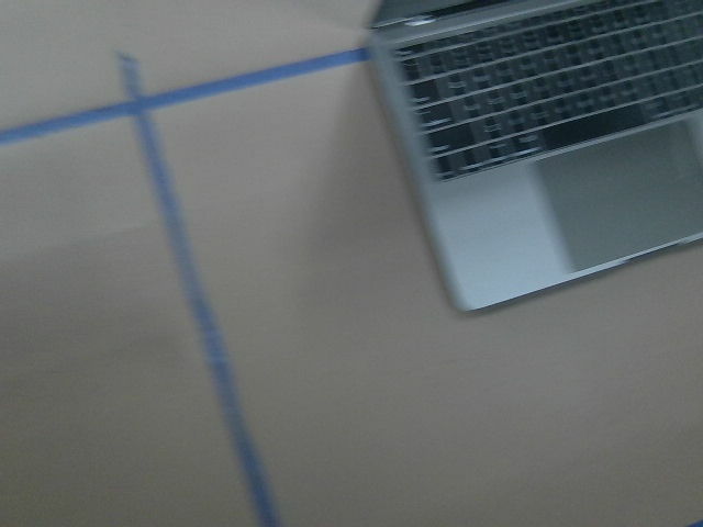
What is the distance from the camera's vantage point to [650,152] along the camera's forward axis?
0.388 meters

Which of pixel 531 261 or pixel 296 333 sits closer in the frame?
pixel 296 333

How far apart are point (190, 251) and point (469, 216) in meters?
0.196

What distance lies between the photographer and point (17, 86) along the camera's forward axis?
1.121 feet

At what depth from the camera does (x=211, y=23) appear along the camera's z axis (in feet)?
1.191

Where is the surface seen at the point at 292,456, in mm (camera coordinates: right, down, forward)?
(-39, 126, 338)

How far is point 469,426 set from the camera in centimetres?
35.4

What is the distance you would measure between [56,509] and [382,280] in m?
0.254

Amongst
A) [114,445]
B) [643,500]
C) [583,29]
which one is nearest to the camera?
[114,445]

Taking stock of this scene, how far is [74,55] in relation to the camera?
34.9 centimetres

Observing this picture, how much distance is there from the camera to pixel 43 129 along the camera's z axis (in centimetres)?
34.1

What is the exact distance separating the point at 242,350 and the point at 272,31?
228 mm

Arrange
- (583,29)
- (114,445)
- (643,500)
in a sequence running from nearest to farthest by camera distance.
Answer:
(114,445) → (643,500) → (583,29)

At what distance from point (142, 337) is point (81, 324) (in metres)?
0.039

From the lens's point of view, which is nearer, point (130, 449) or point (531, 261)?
point (130, 449)

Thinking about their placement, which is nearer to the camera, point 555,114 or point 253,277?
point 253,277

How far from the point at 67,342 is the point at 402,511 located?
0.247 meters

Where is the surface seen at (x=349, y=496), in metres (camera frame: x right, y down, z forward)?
(-0.001, 0.153, 0.339)

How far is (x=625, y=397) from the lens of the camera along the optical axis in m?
0.369

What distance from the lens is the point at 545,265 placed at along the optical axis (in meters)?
0.370

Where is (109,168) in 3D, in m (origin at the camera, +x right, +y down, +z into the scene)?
(-0.163, -0.066, 0.344)

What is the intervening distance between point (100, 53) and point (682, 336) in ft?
1.531

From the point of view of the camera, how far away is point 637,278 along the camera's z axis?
38.1 cm
